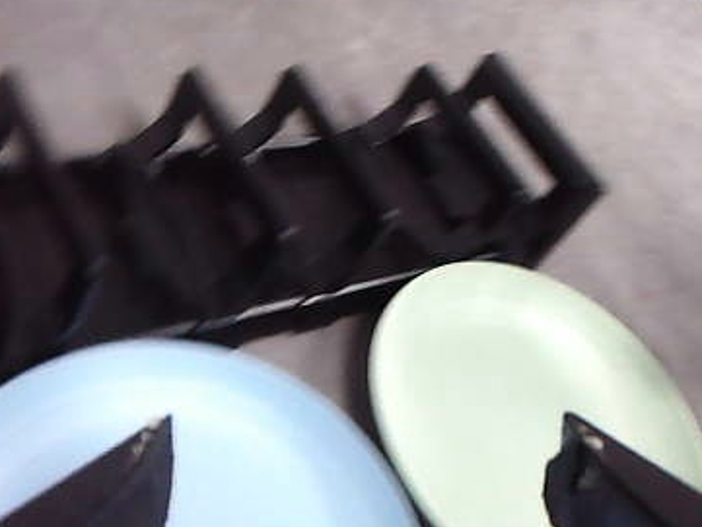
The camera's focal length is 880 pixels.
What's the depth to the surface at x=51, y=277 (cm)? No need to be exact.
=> About 38 centimeters
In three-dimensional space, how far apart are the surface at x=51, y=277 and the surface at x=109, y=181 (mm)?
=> About 71 millimeters
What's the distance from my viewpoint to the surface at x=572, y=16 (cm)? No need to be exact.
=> About 82 centimeters
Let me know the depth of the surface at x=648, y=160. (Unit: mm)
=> About 705 millimeters
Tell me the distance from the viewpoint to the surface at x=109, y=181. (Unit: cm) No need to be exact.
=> About 44 centimeters
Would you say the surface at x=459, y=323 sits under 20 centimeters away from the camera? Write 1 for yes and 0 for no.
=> 0
